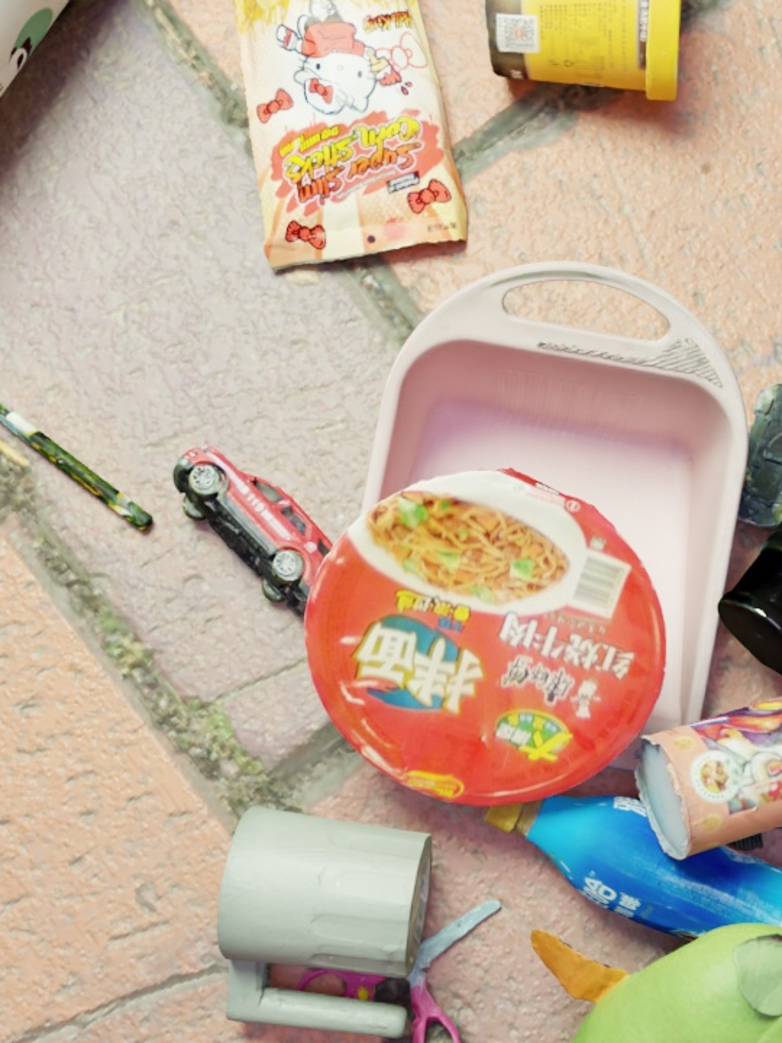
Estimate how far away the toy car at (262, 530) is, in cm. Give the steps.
Edges: (177, 460), (308, 596)
True size ≈ 11.1 cm
Apparent size = √((308 - 177)² + (596 - 460)²) = 189 px
Focal length ≈ 1330 px
Distance from the camera = focal length · true size / apparent size = 1330 · 11.1 / 189 = 78.1 cm
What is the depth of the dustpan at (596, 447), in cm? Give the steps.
Edges: (647, 282), (647, 733)
True size ≈ 25.3 cm
Apparent size = 733 - 282 = 451 px
Distance from the camera = focal length · true size / apparent size = 1330 · 25.3 / 451 = 74.6 cm
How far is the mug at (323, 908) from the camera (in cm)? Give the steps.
Edges: (323, 818), (324, 1031)
True size ≈ 11.9 cm
Apparent size = √((324 - 323)² + (1031 - 818)²) = 213 px
Distance from the camera = focal length · true size / apparent size = 1330 · 11.9 / 213 = 74.3 cm
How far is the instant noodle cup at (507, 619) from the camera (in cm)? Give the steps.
Edges: (304, 637), (665, 637)
True size ≈ 19.8 cm
Apparent size = 665 - 304 = 361 px
Distance from the camera = focal length · true size / apparent size = 1330 · 19.8 / 361 = 72.9 cm
